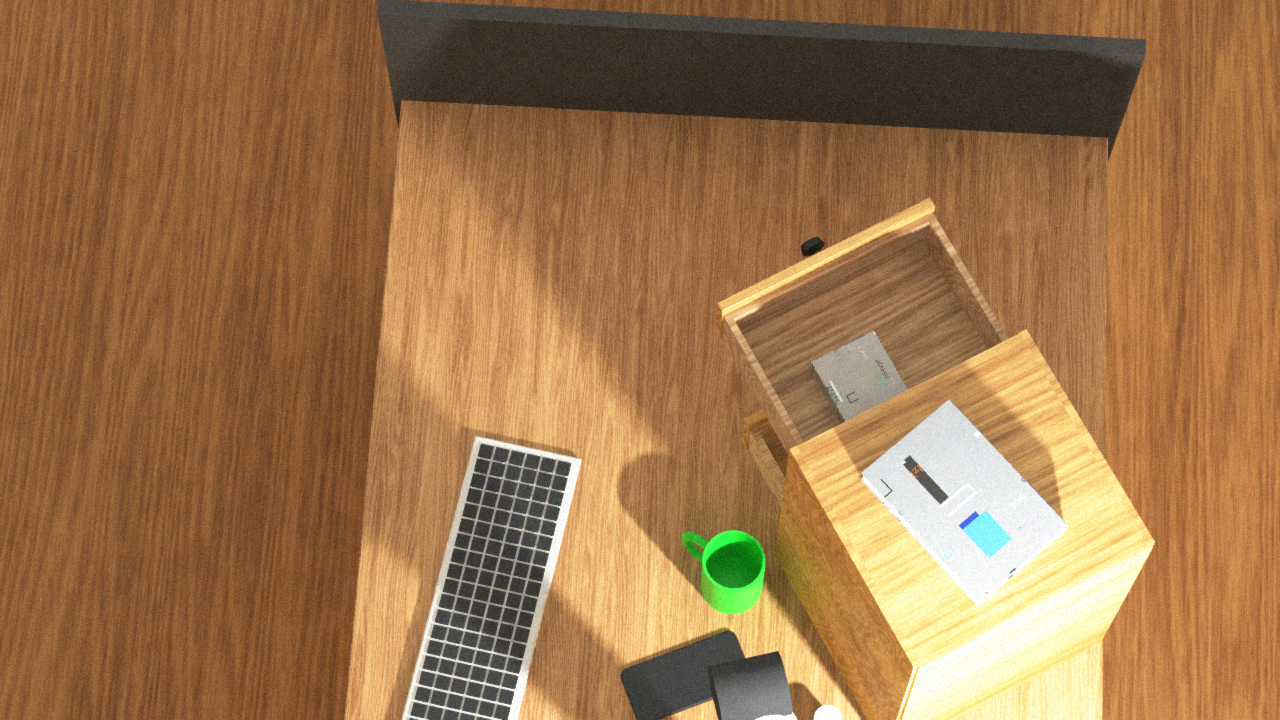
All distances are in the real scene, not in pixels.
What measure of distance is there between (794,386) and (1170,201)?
4.184 ft

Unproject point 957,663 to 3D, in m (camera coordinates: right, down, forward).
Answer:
(0.337, 0.322, 3.343)

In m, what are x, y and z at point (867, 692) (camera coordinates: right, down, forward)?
(0.258, 0.378, 3.573)

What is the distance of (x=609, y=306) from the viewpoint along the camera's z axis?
382.8 centimetres

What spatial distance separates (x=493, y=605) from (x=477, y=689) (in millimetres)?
102

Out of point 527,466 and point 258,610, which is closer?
point 527,466

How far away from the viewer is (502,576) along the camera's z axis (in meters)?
3.70

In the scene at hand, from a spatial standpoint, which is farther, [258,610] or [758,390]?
[258,610]

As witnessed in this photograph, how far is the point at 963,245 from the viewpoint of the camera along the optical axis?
3.85 metres

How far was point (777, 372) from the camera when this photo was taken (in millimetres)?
3471

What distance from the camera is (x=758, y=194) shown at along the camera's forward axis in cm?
387.7

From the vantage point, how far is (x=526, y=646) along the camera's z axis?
3672mm

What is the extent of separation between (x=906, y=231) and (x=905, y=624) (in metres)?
0.45

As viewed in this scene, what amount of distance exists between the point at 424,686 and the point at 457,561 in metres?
0.15

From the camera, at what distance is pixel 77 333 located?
4496 millimetres

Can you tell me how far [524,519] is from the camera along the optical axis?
3721 mm

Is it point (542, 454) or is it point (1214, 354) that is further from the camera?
point (1214, 354)
